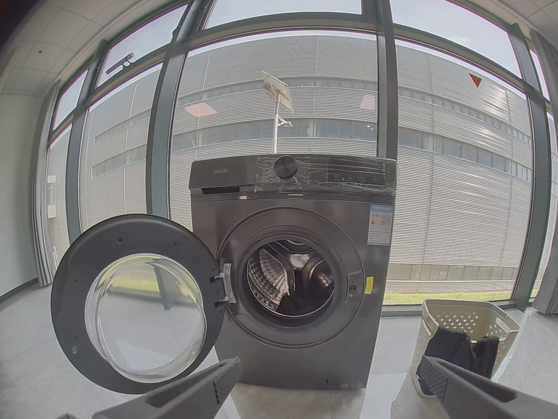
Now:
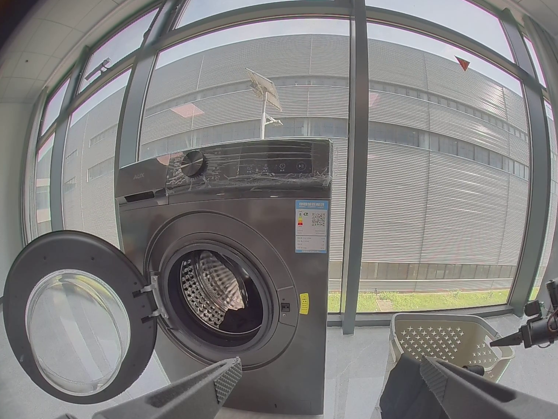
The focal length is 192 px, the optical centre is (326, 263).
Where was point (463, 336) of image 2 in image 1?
[477, 319]
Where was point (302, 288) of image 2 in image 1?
[368, 273]
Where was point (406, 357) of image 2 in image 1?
[442, 328]
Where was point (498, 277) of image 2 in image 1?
[500, 279]
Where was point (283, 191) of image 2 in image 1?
[360, 196]
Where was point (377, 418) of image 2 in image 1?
[410, 391]
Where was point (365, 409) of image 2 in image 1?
[400, 385]
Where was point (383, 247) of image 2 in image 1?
[405, 245]
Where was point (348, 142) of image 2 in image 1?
[377, 150]
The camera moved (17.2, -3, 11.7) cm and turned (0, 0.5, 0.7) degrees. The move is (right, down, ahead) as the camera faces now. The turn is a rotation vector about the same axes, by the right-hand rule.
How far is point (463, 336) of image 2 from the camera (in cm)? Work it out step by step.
Same point in image 1: (477, 319)
Lens distortion: too large to triangulate
Estimated depth ≈ 62.6 cm
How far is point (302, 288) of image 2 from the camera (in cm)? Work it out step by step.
Same point in image 1: (368, 273)
Lens distortion: small
Corrected for the turn = (368, 273) rotated by (0, -0.5, -0.7) degrees = (366, 272)
Parallax in x = 366 - 302 = 64 px
Pixels from centre = 366 - 326 = 40 px
Depth = (focal length * move right - pixels from centre * move ahead) / parallax = (192 * 17.2 - 40 * 11.7) / 64 = (3302.4 - 468) / 64 = 2834.4 / 64 = 44.3 cm
